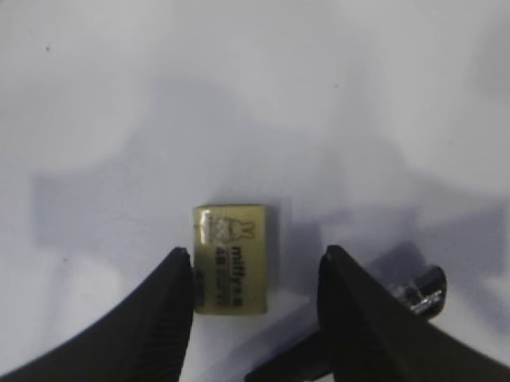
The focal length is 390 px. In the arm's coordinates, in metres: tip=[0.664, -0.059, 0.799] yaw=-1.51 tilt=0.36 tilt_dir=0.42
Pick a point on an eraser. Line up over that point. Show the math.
Eraser: pixel (231, 259)
Where the gripper would land: (252, 257)
Gap right in the image ≈ -0.005 m
Gap up in the image ≈ 0.001 m
Image right, in the arm's axes = (cos(yaw), sin(yaw)) = (cos(-1.51), sin(-1.51)) = (0.061, -0.998)
Image up, in the arm's axes = (-sin(yaw), cos(yaw)) = (0.998, 0.061)
Move = gap right × image right + gap up × image up = -0.005 × (0.061, -0.998) + 0.001 × (0.998, 0.061) = (0.001, 0.005) m
New position = tip + move = (0.664, -0.059) + (0.001, 0.005) = (0.665, -0.054) m
Length of the move = √(0.001² + 0.005²) = 0.005 m
Lined up before the move (within 0.02 m)? 0.005 < 0.02, so yes
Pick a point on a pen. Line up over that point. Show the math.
Pen: pixel (418, 286)
Where the gripper would land: (252, 257)
Gap right in the image ≈ 0.049 m
Gap up in the image ≈ -0.006 m
Image right, in the arm's axes = (cos(yaw), sin(yaw)) = (cos(-1.51), sin(-1.51)) = (0.061, -0.998)
Image up, in the arm's axes = (-sin(yaw), cos(yaw)) = (0.998, 0.061)
Move = gap right × image right + gap up × image up = 0.049 × (0.061, -0.998) + (-0.006) × (0.998, 0.061) = (-0.003, -0.049) m
New position = tip + move = (0.664, -0.059) + (-0.003, -0.049) = (0.661, -0.108) m
Length of the move = √((-0.003)² + (-0.049)²) = 0.049 m
Lined up before the move (within 0.02 m)? 0.049 ≥ 0.02, so no
